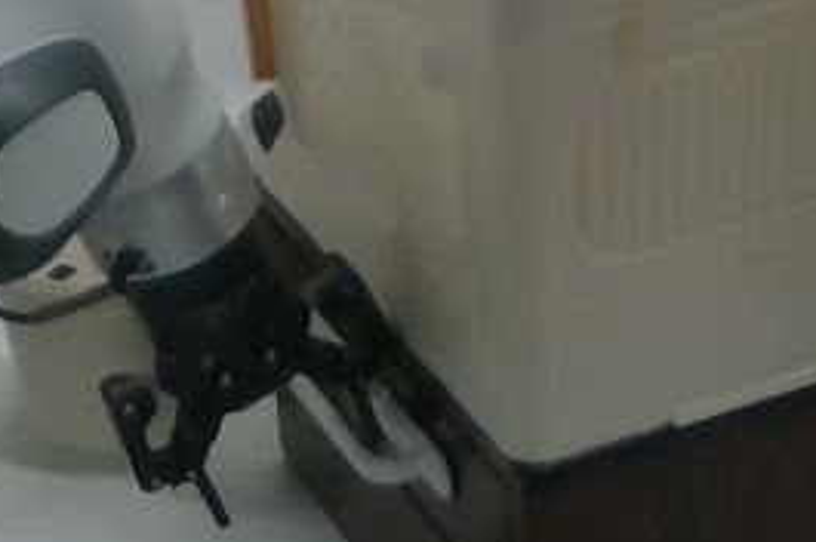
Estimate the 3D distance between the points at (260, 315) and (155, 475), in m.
0.11
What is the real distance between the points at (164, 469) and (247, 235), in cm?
14.0
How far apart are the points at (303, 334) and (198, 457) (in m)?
0.08
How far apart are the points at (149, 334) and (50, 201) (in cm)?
15.0
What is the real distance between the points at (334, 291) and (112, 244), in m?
0.14
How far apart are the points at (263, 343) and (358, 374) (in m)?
0.06
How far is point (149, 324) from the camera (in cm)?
89.4
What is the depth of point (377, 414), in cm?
97.2
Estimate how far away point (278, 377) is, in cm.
93.6
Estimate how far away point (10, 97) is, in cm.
74.8
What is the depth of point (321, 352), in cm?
94.4
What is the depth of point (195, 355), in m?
0.89
